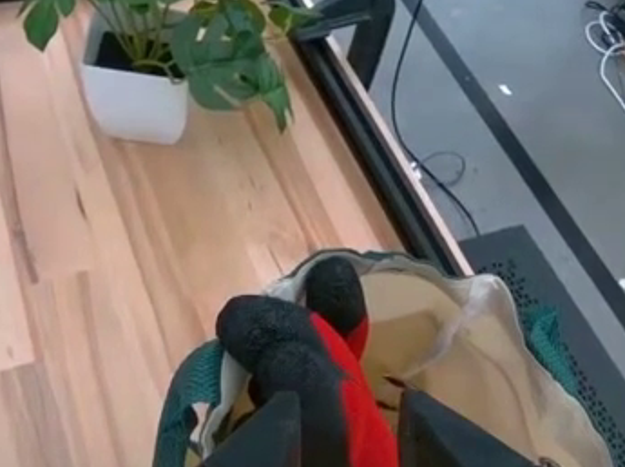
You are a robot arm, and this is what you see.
Which side edge, left or right, would the bag at (519,393) leave the frame through if it took the shortest horizontal path out?

Right.

Rotate the picture 90 degrees anticlockwise: which edge, bottom or top, is the bag at (519,393) now closer to?

Top.

